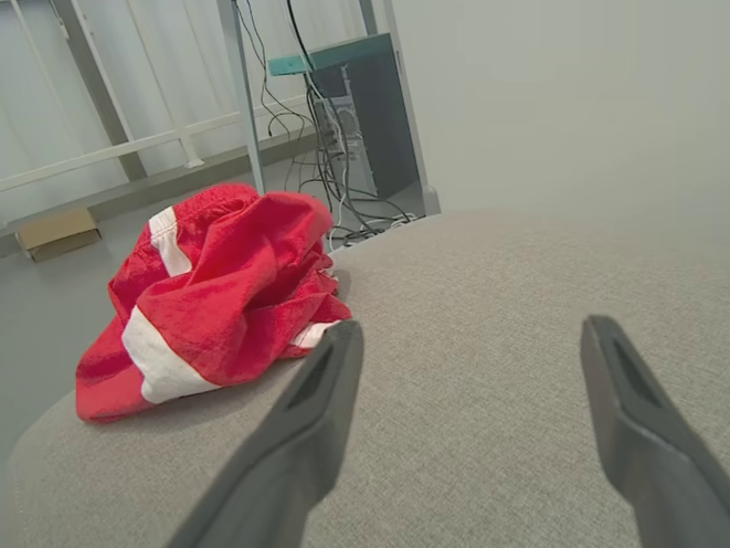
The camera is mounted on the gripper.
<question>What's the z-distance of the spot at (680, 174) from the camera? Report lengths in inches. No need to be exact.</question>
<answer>roughly 26 in</answer>
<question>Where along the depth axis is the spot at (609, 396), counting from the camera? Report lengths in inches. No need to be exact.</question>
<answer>roughly 3 in</answer>
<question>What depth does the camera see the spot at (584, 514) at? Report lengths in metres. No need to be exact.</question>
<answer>roughly 0.20 m</answer>
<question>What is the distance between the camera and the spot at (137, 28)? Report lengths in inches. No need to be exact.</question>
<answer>roughly 94 in</answer>
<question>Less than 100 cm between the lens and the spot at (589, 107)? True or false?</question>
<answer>true</answer>
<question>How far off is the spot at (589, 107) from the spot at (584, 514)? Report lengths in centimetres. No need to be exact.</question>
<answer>roughly 66 cm</answer>
